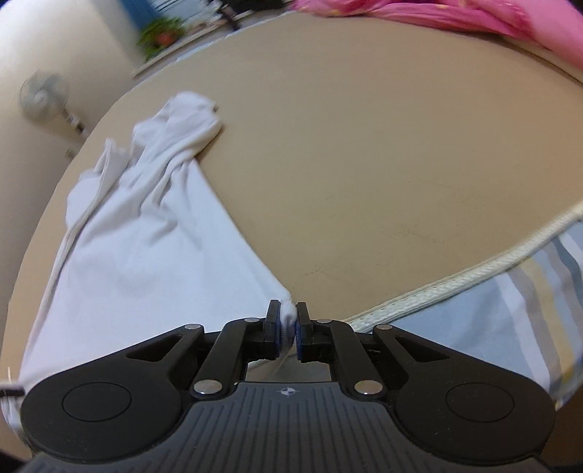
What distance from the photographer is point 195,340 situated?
0.08m

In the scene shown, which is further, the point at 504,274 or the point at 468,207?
the point at 468,207

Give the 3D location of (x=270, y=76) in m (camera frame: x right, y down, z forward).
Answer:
(-0.044, -0.366, 0.510)

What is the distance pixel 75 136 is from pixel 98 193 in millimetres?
1978

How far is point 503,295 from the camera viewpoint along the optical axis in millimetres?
159

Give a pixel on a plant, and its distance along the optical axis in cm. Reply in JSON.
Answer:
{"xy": [160, 32], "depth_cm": 153.5}

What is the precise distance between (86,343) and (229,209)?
0.763ft

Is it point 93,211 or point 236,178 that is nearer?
point 236,178

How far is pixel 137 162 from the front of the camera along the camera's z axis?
1.386 feet

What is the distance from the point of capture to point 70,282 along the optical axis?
0.31 meters

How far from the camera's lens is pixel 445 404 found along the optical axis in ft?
0.15

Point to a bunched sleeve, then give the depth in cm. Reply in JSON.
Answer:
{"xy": [182, 120], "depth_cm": 41.8}

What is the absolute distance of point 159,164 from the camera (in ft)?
1.20

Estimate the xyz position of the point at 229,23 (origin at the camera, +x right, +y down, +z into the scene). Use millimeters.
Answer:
(-434, -1557, 1399)

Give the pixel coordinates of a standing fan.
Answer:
(43, 95)

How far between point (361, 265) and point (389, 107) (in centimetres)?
24.2

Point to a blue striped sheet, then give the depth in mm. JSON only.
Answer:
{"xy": [510, 291], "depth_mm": 158}

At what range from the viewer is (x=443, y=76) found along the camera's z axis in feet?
1.11

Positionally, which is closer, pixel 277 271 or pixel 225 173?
pixel 277 271

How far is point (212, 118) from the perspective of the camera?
424 mm

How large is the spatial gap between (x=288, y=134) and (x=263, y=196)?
0.12 m
